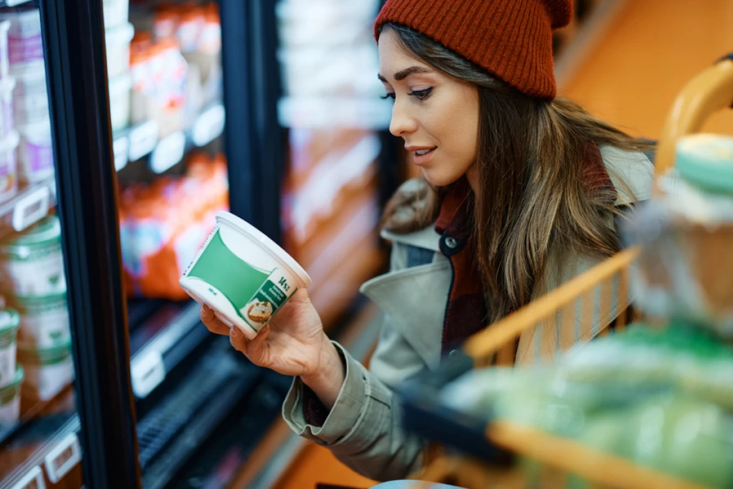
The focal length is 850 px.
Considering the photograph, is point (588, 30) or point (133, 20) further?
point (588, 30)

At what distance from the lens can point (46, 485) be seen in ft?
5.63

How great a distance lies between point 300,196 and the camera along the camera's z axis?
2.93m

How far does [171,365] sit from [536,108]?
1.32 m

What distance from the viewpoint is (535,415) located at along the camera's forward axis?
1.99ft

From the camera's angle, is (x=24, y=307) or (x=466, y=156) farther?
(x=24, y=307)

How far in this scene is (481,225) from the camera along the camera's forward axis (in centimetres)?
143

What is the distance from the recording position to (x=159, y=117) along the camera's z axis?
2237mm

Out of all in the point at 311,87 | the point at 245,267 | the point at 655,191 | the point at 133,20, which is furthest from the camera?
the point at 311,87

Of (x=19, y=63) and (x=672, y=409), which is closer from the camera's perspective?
(x=672, y=409)

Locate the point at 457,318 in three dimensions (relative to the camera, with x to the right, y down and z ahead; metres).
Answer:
(0.16, 0.13, 1.48)

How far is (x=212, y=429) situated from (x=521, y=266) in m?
1.25

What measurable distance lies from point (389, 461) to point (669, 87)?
3927 mm

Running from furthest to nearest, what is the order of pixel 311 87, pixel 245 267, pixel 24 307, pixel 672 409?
pixel 311 87
pixel 24 307
pixel 245 267
pixel 672 409

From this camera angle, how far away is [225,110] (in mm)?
2295

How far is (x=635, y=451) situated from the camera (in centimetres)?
58

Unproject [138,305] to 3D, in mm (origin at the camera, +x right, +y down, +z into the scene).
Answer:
(-656, 174, 2458)

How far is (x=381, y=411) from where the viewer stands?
141 cm

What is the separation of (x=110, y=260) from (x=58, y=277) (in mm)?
364

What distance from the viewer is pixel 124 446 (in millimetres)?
1545

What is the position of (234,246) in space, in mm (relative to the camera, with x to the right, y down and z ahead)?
(-175, 3, 1134)

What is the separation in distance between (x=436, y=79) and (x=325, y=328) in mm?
1643

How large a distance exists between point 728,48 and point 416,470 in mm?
4543
